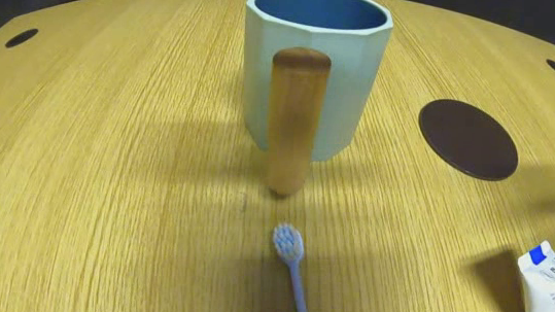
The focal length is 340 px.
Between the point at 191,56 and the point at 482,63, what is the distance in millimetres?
337

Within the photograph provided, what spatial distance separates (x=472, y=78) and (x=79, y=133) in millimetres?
384

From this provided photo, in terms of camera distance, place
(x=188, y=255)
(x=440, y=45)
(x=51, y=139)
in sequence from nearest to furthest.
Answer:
(x=188, y=255)
(x=51, y=139)
(x=440, y=45)

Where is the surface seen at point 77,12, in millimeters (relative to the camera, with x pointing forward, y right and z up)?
(392, -308, 257)

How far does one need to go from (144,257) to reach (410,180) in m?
0.176

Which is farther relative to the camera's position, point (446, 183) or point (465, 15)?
point (465, 15)

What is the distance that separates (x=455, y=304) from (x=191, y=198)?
0.173 meters

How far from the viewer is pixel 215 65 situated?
11.15 inches

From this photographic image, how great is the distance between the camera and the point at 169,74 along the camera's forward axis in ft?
0.904

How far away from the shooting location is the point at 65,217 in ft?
0.588

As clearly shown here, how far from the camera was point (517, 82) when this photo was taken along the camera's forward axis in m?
0.324

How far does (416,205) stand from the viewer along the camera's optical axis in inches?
7.64

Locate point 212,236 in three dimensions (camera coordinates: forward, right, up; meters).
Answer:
(0.175, -0.037, -0.050)

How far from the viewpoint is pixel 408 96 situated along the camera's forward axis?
27.0 cm

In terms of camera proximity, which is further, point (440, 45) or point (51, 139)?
point (440, 45)

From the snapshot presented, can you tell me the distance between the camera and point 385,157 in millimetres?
221

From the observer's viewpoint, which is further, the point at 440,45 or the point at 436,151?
the point at 440,45

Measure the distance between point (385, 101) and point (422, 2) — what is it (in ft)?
1.096

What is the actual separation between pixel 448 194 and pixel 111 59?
334 mm

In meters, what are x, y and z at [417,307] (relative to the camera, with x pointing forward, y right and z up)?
(0.150, 0.076, -0.093)

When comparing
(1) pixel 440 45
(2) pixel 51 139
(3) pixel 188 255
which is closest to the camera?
(3) pixel 188 255

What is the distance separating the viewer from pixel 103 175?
20.3 cm

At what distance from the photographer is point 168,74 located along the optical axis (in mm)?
276
